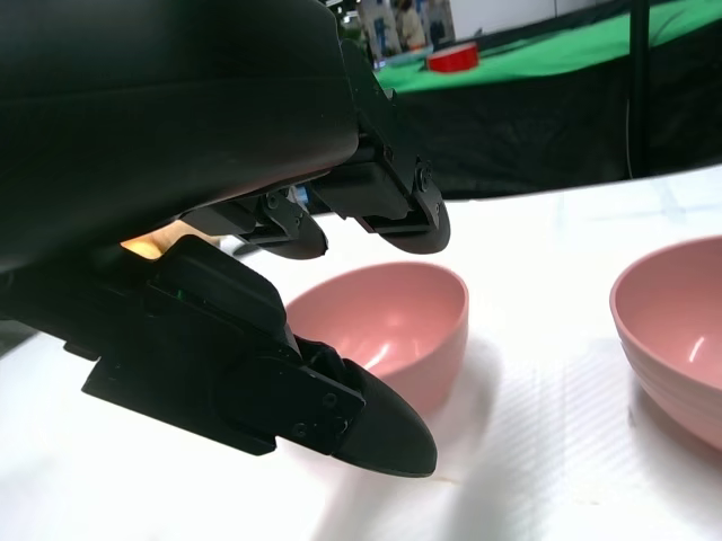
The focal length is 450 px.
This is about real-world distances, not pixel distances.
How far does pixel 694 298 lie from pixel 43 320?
251 mm

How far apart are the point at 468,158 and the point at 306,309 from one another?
635mm

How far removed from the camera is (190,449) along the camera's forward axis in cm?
27.4

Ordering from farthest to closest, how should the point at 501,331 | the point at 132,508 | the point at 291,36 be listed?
the point at 501,331 > the point at 132,508 > the point at 291,36

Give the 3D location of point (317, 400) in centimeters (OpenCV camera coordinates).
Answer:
(-1.0, 2.7, 9.3)

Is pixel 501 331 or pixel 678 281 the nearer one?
pixel 678 281

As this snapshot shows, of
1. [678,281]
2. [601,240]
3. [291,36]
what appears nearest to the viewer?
[291,36]

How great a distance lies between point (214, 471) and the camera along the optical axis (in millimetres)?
252

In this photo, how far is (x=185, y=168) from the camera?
6.2 cm

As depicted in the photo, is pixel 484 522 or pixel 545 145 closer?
pixel 484 522

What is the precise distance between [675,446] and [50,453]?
376 millimetres

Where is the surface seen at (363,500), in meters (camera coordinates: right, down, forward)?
(-0.002, 0.107, 0.207)

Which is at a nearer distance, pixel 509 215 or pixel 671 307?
pixel 671 307

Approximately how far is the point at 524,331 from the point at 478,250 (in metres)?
0.136

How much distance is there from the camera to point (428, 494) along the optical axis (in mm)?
199

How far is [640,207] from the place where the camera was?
0.397 meters

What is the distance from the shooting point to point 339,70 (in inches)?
3.19

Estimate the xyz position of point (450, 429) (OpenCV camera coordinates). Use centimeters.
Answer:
(4.3, 8.2, 23.0)

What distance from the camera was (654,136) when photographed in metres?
0.688

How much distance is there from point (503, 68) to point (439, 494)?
0.735 meters

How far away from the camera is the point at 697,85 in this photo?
641mm

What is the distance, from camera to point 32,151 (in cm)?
5.0

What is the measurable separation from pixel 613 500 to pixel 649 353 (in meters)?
0.063
